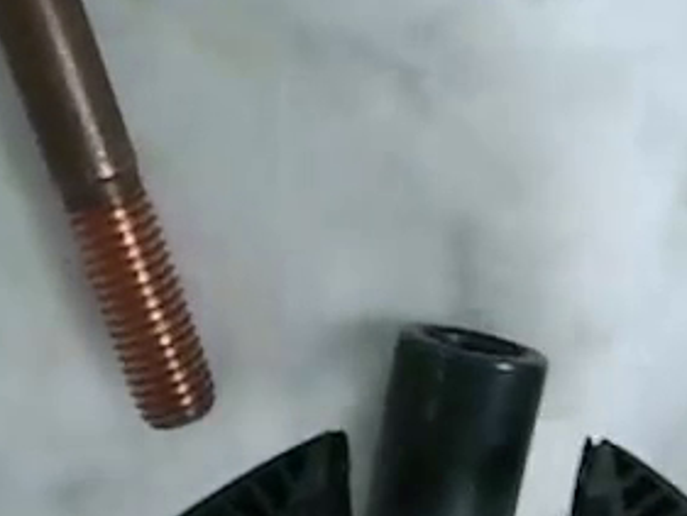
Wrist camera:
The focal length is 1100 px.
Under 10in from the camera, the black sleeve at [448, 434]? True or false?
true
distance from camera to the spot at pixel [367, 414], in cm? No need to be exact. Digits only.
13
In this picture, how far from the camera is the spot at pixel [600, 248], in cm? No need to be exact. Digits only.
13
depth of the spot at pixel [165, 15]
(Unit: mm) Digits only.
122
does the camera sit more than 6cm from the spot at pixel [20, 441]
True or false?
true
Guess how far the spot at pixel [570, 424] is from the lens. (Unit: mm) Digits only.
131
